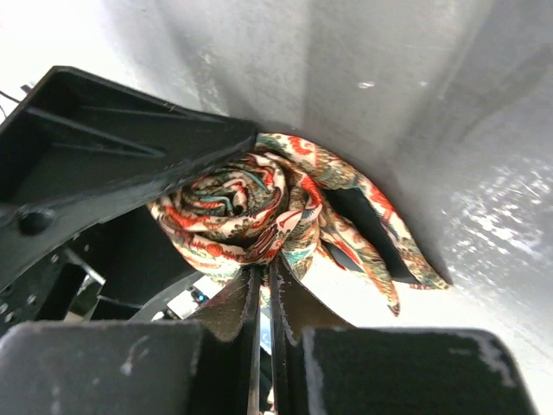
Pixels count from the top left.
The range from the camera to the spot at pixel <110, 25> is 17 cm.
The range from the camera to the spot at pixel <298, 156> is 12 cm.
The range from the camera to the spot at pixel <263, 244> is 12 cm.
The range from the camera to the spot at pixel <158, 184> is 12 cm.
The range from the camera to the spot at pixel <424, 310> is 15 cm.
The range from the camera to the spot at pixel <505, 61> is 6 cm.
